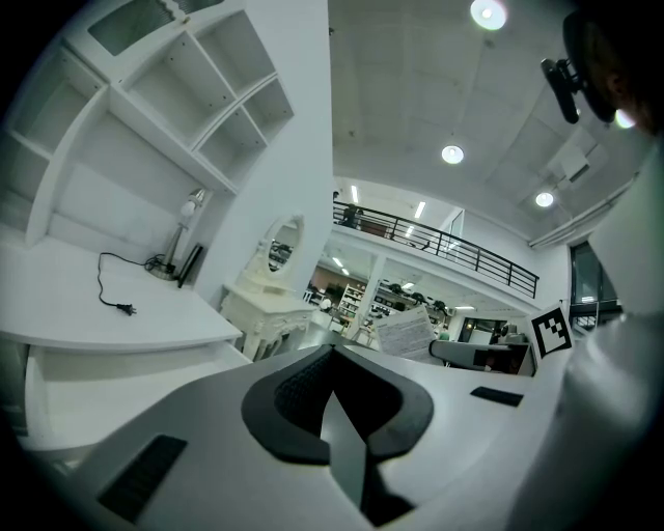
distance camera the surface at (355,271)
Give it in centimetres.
511.7 cm, roughly.
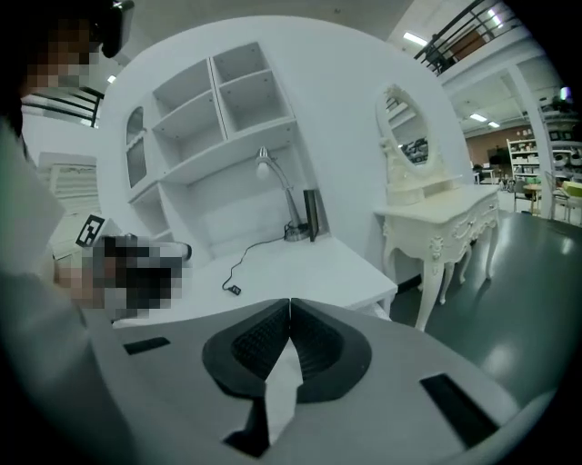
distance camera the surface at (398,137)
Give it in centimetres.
68.3 cm, roughly.
